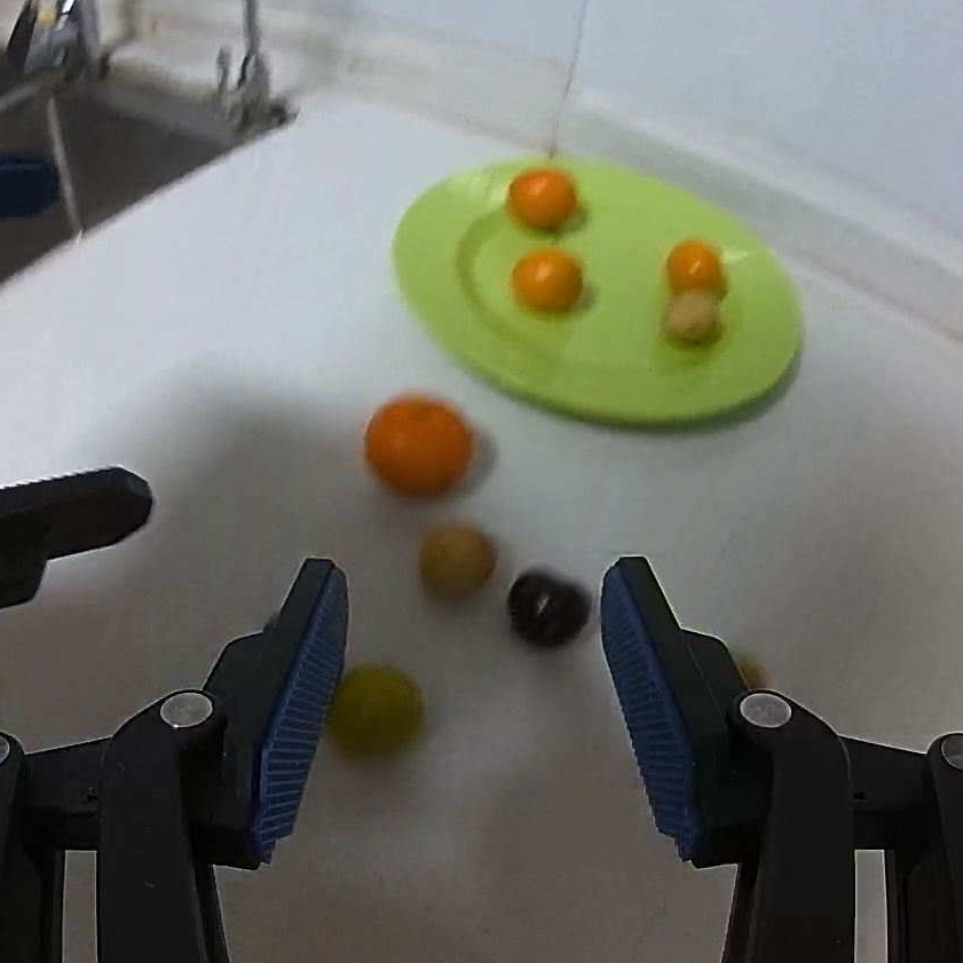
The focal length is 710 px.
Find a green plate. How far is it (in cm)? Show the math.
Pixel: (763, 344)
Edge pixels: (395, 229), (797, 356)
Size in pixels = √((797 − 395)² + (356 − 229)²) = 422 px
True size ≈ 21.5 cm
Depth = focal length × true size ÷ size in pixels = 710 × 21.5 ÷ 422 = 36.2 cm
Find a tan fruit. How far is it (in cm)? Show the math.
Pixel: (456, 561)
Edge pixels: (418, 562), (498, 562)
Size in pixels = 498 − 418 = 80 px
True size ≈ 2.7 cm
Depth = focal length × true size ÷ size in pixels = 710 × 2.7 ÷ 80 = 24.0 cm
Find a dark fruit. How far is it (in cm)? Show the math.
Pixel: (547, 607)
Edge pixels: (508, 592), (583, 629)
Size in pixels = √((583 − 508)² + (629 − 592)²) = 84 px
True size ≈ 2.8 cm
Depth = focal length × true size ÷ size in pixels = 710 × 2.8 ÷ 84 = 23.7 cm
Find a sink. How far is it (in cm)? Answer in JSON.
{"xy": [7, 218], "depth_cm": 13.6}
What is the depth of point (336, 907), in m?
0.162
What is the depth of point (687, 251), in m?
0.357
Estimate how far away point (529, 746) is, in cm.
20.5
